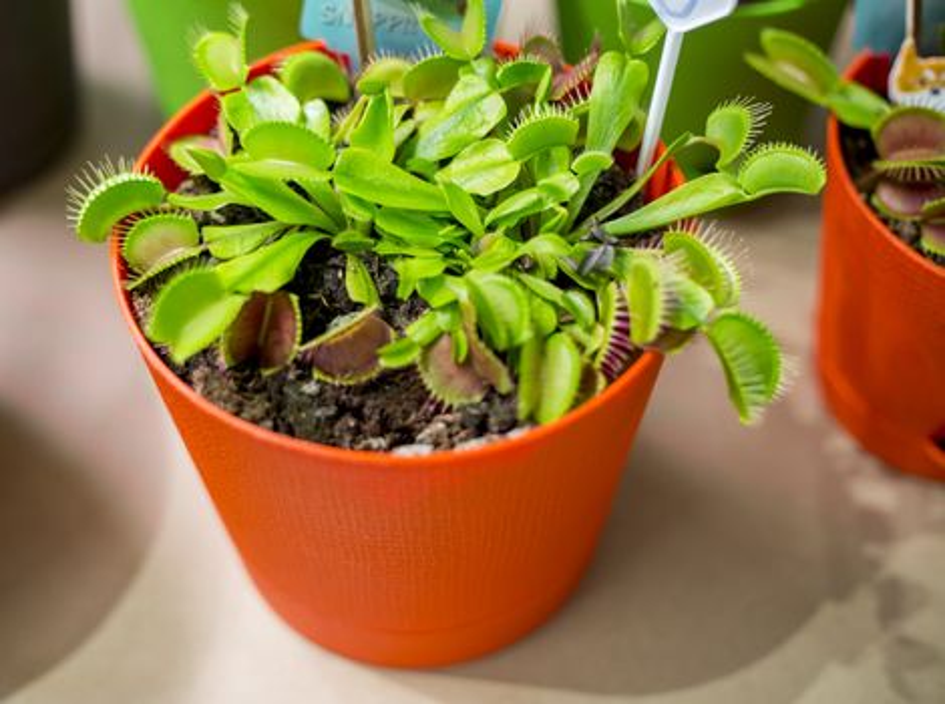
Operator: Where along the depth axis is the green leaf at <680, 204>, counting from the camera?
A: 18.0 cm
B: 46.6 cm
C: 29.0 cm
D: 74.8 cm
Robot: C
